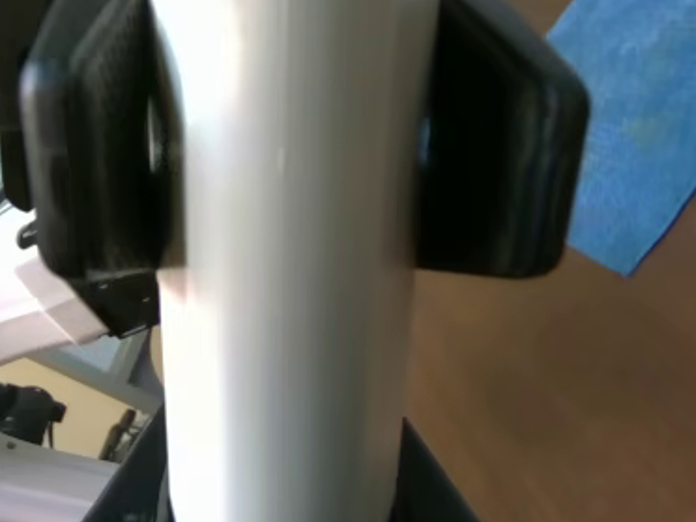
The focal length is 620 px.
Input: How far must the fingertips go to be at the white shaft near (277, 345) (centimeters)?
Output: Approximately 4.2 centimeters.
